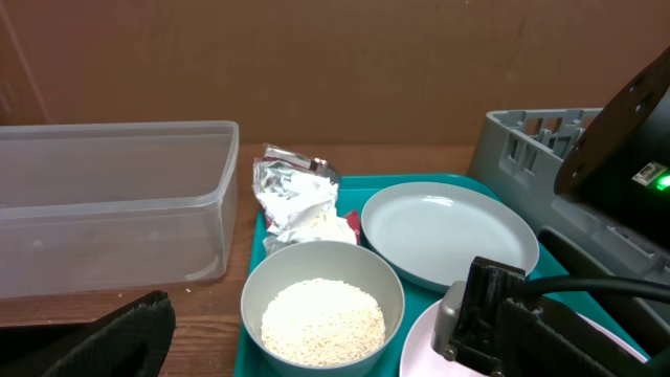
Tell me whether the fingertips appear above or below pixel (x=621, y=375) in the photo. above
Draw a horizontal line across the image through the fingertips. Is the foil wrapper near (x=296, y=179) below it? no
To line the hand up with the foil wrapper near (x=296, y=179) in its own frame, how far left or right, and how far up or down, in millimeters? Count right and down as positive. (-46, 89)
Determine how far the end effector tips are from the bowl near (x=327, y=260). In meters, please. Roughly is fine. 0.21
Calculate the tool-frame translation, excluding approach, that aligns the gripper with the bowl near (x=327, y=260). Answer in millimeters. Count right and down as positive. (-8, 117)
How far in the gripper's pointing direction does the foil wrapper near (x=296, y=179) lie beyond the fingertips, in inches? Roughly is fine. 11
